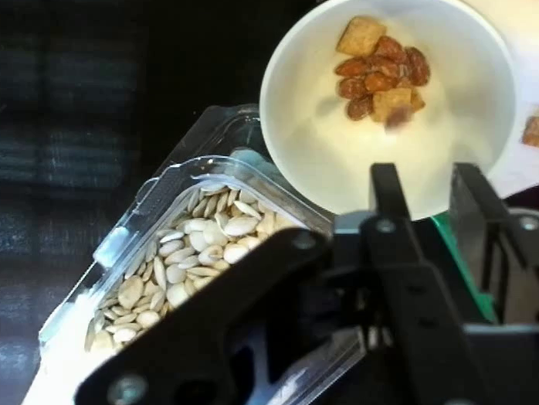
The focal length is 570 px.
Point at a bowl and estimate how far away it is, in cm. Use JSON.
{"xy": [353, 155], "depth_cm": 30.4}
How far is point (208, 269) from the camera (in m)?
0.32
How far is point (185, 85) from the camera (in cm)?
31.8
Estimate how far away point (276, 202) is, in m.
0.28
